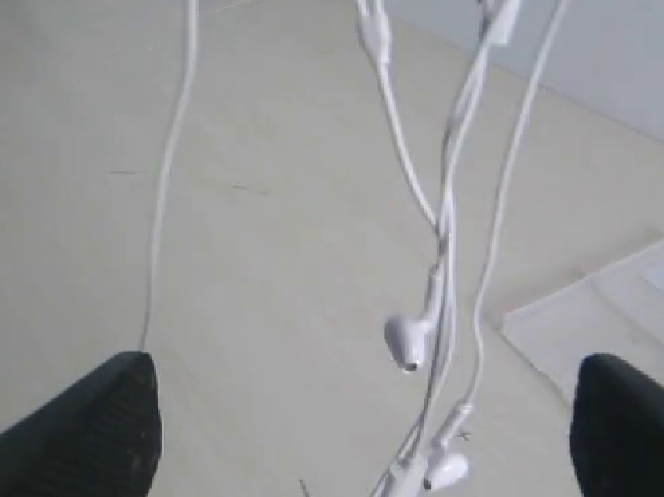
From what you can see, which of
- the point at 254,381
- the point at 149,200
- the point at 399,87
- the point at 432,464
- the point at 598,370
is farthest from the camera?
the point at 399,87

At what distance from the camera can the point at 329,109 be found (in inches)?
29.14

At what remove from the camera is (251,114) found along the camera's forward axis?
74.1 centimetres

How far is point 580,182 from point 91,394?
598 millimetres

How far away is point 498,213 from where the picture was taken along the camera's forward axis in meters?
0.585

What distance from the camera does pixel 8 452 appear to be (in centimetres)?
8.6

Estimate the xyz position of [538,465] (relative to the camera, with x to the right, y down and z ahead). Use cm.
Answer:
(13.1, 13.7, 42.2)

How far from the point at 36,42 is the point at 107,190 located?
371 mm

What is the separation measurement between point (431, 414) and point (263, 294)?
170 millimetres

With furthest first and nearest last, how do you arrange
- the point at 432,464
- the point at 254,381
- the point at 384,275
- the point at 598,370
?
the point at 384,275 → the point at 254,381 → the point at 432,464 → the point at 598,370

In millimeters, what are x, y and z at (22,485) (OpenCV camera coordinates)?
(-35, 27, 79)

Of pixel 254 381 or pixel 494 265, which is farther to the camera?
pixel 494 265

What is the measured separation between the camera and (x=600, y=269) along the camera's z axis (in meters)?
0.537

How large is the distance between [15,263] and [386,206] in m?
0.326

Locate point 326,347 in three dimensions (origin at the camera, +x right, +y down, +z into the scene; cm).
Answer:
(-0.4, 7.4, 49.9)

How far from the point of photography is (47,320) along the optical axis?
0.534m

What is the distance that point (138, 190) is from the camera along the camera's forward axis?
2.129 feet

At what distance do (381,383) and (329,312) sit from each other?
0.078 metres

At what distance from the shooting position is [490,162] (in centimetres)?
65.6

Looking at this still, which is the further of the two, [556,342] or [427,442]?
[556,342]

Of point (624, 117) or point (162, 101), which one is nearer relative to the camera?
point (624, 117)

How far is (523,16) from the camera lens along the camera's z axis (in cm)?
71.8

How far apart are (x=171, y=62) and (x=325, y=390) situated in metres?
0.537
